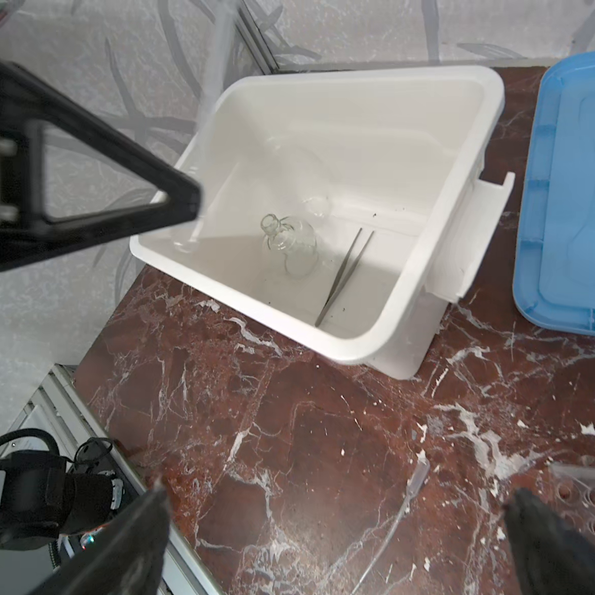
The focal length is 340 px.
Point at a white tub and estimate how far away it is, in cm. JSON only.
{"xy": [377, 140], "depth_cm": 37.1}
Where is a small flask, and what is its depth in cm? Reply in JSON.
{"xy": [289, 235], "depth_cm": 44.7}
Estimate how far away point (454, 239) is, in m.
0.242
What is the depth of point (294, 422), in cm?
40.4
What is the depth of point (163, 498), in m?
0.093
